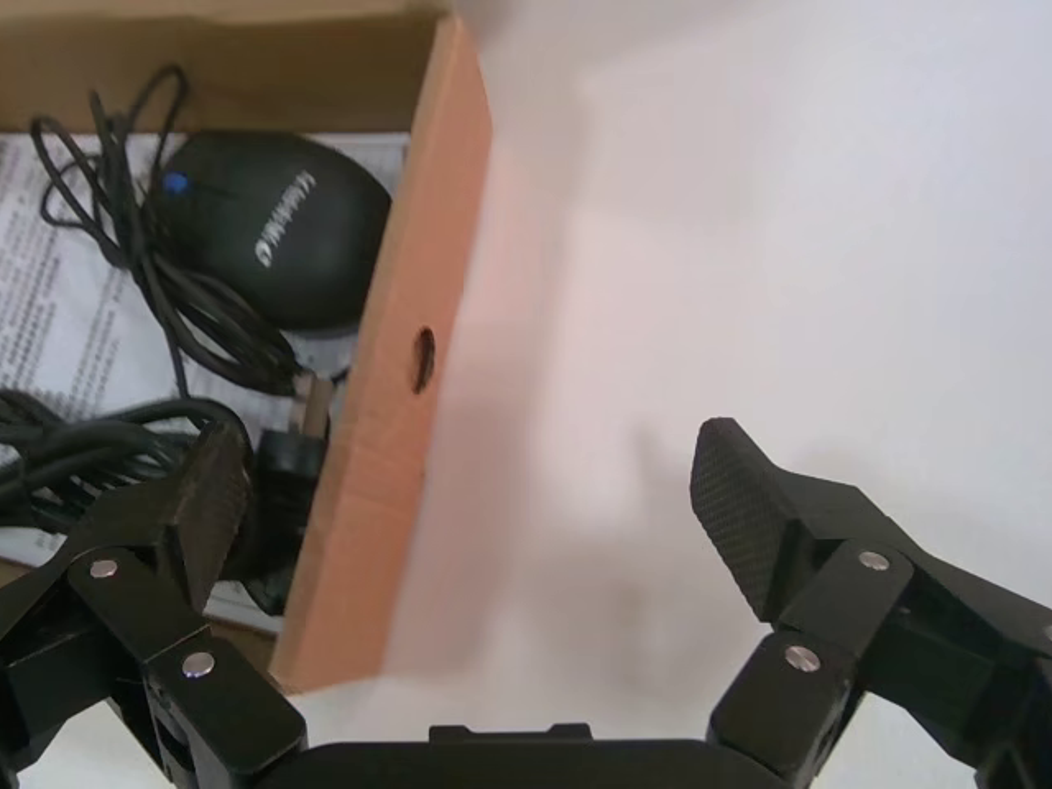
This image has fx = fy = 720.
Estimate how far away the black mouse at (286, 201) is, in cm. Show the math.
Actual size: about 5.2 cm
Endpoints: (231, 288), (322, 145)
Size in the image = sqrt((322 - 231)^2 + (288 - 145)^2) = 169 px
Distance = focal length * actual size / size in the image = 720 * 5.2 / 169 = 22.2 cm
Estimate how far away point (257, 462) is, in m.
0.205
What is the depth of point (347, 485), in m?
0.168
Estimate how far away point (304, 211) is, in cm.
20.9
